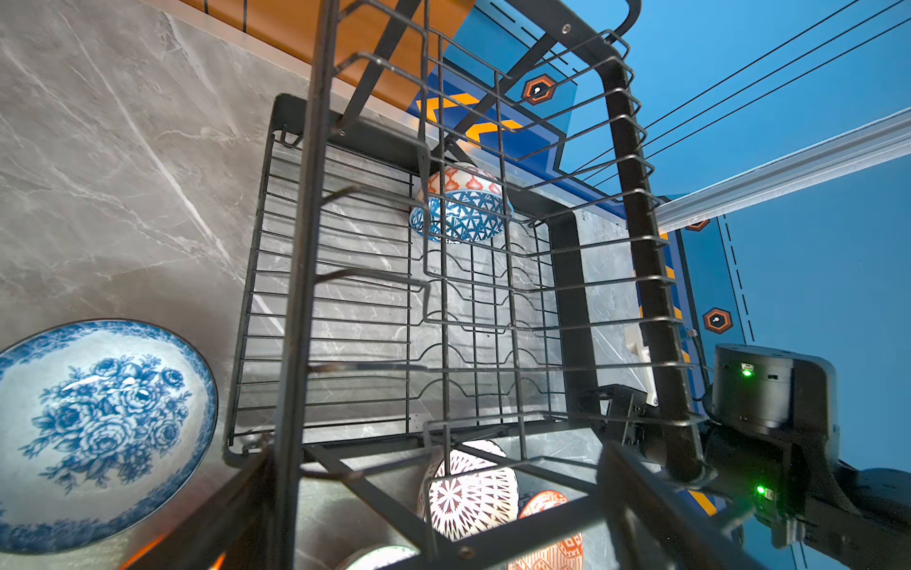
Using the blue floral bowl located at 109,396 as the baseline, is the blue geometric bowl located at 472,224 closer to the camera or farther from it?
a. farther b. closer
a. farther
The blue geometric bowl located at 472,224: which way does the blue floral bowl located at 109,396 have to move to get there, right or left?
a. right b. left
a. right
